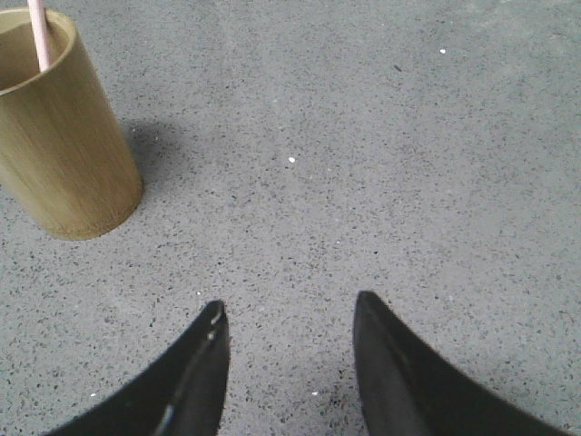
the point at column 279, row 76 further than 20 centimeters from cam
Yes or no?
yes
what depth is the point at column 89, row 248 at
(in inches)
12.3
